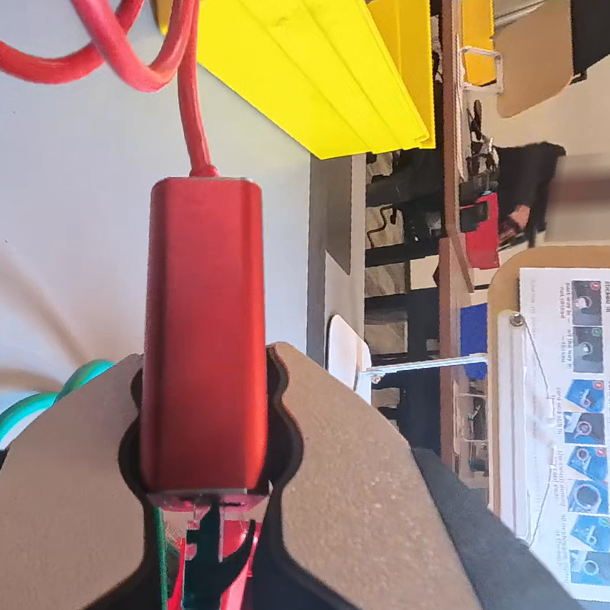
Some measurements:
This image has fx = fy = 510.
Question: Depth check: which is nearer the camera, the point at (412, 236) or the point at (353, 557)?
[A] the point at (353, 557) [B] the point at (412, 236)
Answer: A

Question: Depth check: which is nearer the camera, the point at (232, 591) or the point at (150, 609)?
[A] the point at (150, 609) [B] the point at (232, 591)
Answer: A

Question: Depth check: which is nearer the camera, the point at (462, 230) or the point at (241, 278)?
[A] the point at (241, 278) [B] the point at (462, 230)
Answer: A

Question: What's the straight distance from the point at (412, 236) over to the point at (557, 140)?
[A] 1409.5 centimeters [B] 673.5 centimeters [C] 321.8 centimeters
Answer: C

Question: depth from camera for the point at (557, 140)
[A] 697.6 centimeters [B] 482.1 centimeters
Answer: B

